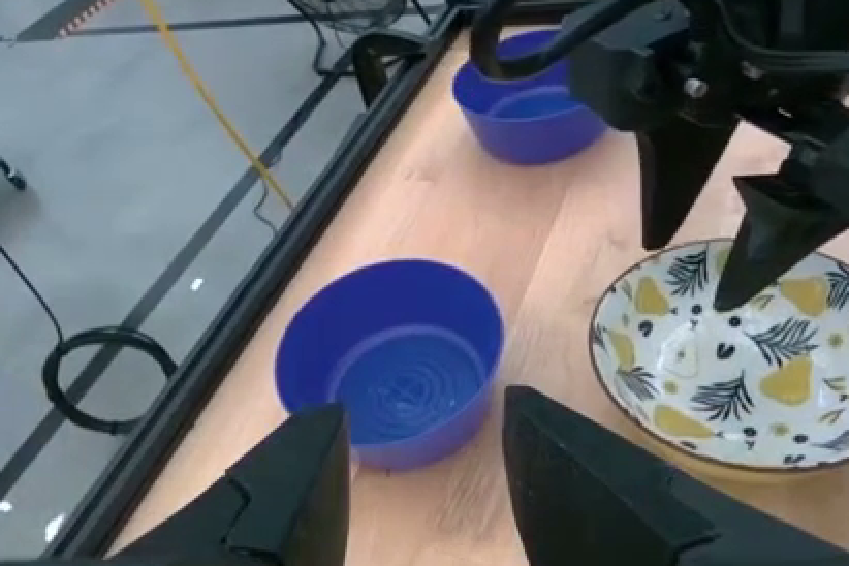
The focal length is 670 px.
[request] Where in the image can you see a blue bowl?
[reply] column 389, row 360
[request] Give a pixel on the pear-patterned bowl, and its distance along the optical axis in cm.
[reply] column 761, row 354, 32 cm
